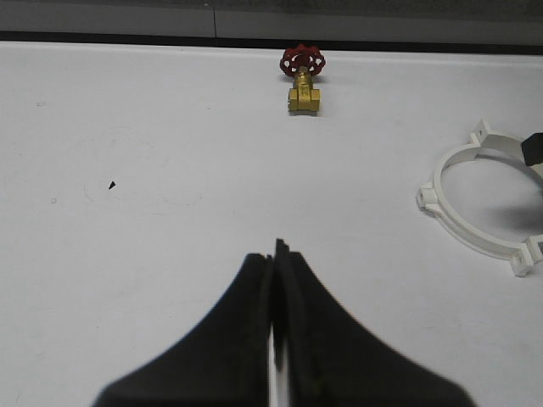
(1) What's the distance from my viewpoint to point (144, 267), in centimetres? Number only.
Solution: 34.6
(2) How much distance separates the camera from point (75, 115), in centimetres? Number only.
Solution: 45.0
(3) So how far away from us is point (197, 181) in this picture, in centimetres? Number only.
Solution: 40.4
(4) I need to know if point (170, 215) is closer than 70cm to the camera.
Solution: Yes.
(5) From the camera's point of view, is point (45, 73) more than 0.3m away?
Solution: Yes.
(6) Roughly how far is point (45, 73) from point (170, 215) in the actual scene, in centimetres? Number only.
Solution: 25.6
